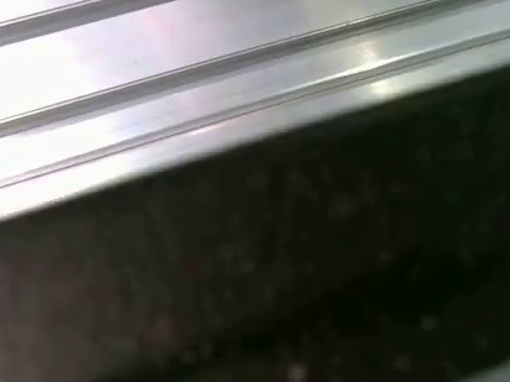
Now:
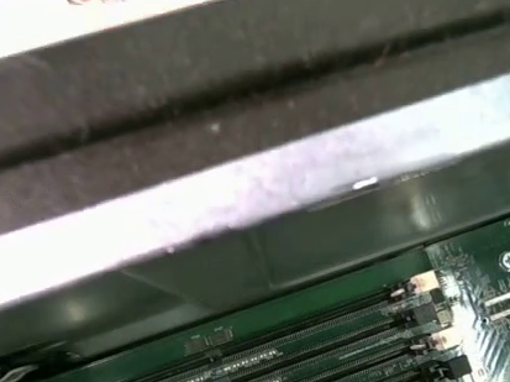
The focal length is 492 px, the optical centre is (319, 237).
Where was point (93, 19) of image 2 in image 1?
out of view
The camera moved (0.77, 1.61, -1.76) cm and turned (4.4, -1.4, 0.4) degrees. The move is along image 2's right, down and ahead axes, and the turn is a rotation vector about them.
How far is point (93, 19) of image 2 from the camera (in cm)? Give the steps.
In image 1: out of view, so can't triangulate
Estimated depth ≈ 22.8 cm
